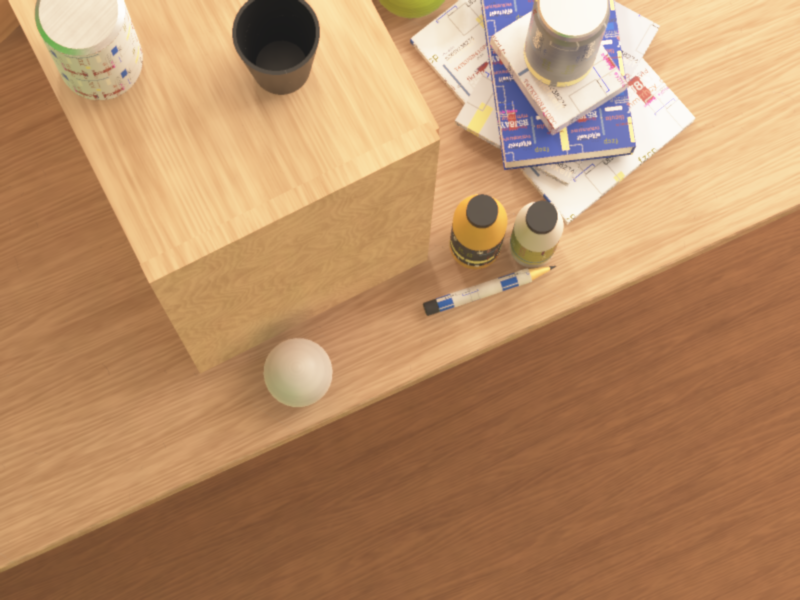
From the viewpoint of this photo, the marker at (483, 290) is 2.02m away.
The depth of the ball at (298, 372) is 1.95m.
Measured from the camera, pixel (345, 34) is 1.61m away.
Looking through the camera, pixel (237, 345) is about 1.98m away.
